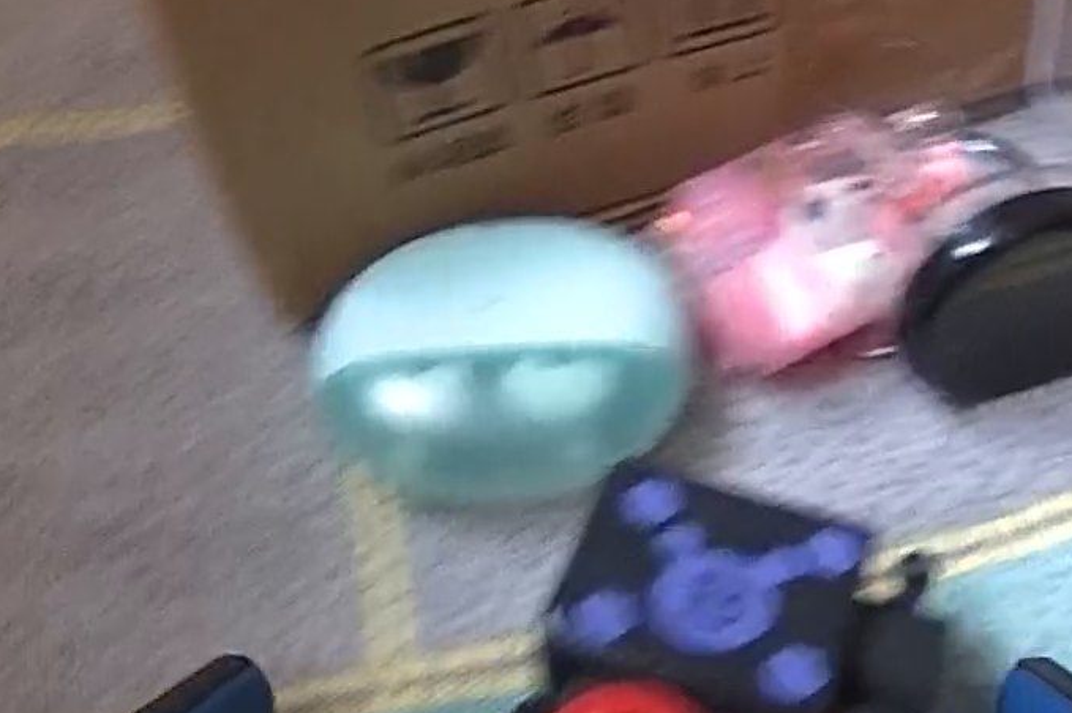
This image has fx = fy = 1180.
<question>Which direction, right or left, gets the mint case at (494, 376) over to the black toy car?</question>
<answer>right</answer>
<question>If the robot picked up the black toy car and carried it over to the mint case at (494, 376), would it move up or down in the image?</question>
<answer>up</answer>
<question>Is a gripper opening of 11 centimetres too small to fit around the mint case at (494, 376)? (Y/N)</question>
<answer>N</answer>
